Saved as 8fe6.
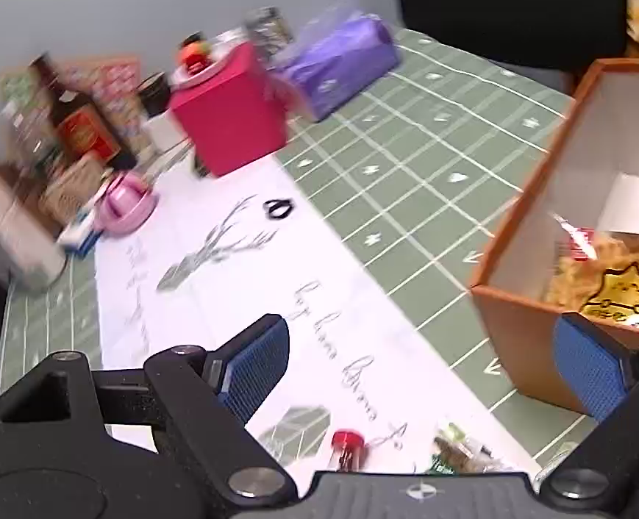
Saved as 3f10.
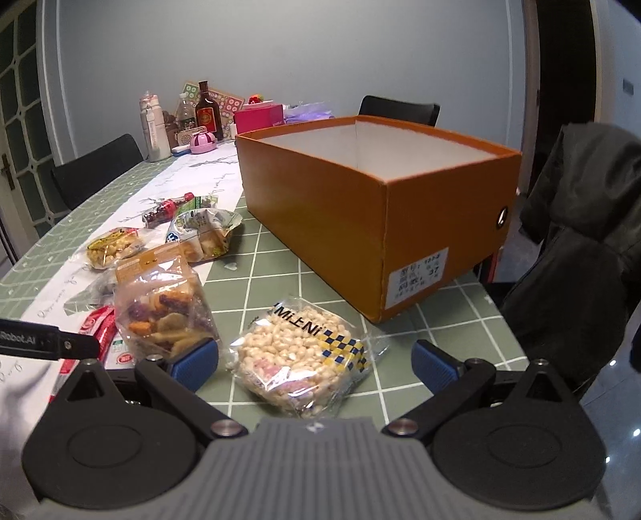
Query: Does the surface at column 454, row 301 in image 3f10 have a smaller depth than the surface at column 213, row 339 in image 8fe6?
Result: yep
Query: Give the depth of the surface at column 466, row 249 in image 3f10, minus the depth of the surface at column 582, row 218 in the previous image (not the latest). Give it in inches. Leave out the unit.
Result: -3.8
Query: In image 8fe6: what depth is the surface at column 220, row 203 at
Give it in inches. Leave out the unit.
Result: 26.9
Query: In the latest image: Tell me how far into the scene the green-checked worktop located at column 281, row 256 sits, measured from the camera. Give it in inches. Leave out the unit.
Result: 12.9
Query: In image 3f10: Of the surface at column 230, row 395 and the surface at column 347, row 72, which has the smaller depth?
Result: surface at column 230, row 395
